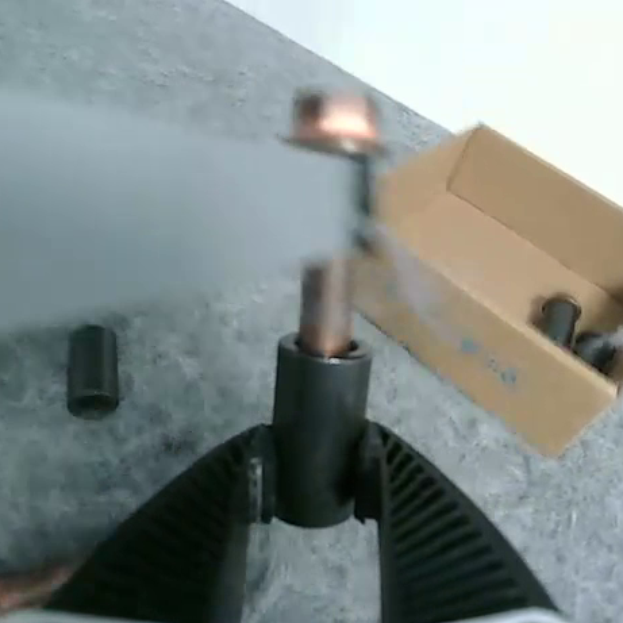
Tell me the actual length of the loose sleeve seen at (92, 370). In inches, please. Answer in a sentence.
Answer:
The true length of the loose sleeve seen at (92, 370), not its pixel size, is 1.5 in.
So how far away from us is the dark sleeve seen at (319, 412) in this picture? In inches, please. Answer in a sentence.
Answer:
The dark sleeve seen at (319, 412) is at a depth of 4.2 in.
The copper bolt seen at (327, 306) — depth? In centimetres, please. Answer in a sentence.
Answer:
The z-distance from the camera to the copper bolt seen at (327, 306) is 10.5 cm.
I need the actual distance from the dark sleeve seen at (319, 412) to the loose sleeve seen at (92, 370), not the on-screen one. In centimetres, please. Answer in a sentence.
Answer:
The distance from the dark sleeve seen at (319, 412) to the loose sleeve seen at (92, 370) is 15.1 cm.
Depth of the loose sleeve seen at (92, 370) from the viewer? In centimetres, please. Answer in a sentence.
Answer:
The z-distance from the camera to the loose sleeve seen at (92, 370) is 22.8 cm.
